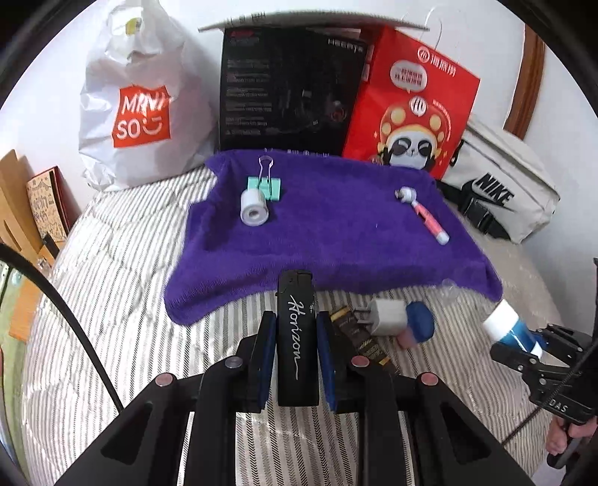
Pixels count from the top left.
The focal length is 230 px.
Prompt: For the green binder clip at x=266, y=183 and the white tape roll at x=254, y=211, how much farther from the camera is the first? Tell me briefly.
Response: By about 0.037 meters.

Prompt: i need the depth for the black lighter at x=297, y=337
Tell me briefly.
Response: It's roughly 0.110 meters from the lens.

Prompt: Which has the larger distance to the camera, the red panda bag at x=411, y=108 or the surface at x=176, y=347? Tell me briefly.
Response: The red panda bag at x=411, y=108 is the farther one.

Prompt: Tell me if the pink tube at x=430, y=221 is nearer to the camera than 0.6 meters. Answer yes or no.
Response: yes

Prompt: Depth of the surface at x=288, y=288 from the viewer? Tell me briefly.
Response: Roughly 0.126 meters from the viewpoint.

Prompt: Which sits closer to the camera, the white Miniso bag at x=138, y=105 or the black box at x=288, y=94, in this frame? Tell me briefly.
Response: The white Miniso bag is closer.

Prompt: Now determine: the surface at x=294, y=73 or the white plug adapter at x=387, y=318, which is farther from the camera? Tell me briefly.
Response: The surface at x=294, y=73 is more distant.

